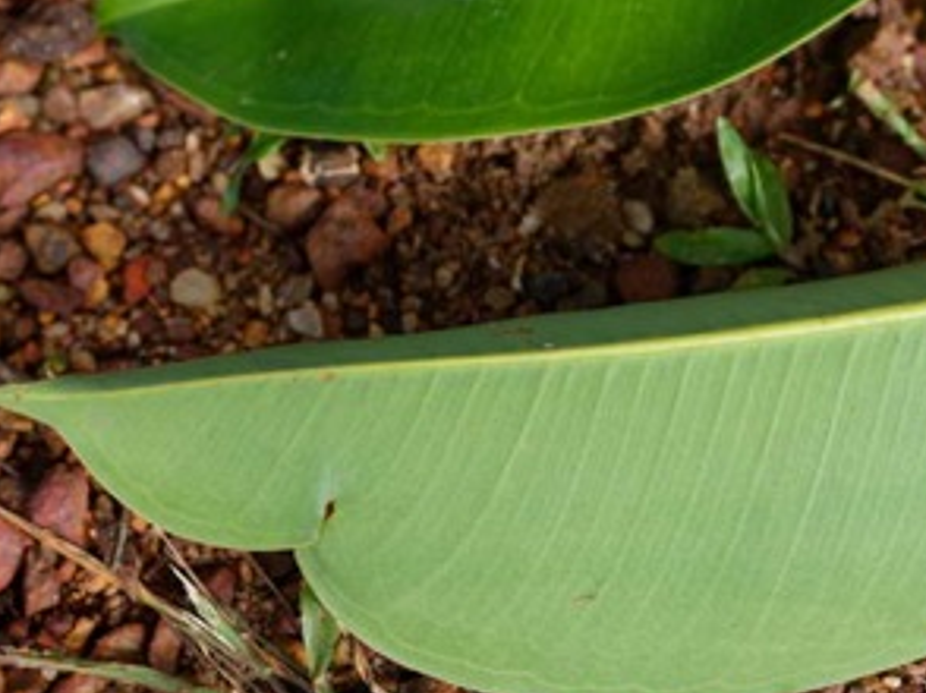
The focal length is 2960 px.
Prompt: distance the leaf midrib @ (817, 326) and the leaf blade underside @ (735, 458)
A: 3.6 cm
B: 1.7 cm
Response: B

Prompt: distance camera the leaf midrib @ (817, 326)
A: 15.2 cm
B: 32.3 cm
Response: B

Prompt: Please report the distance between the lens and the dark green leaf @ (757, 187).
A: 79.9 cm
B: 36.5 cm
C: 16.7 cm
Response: B

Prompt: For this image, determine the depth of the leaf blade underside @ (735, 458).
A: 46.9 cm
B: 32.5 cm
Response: B

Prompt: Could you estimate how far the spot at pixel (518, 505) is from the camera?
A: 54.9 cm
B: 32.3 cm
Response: B

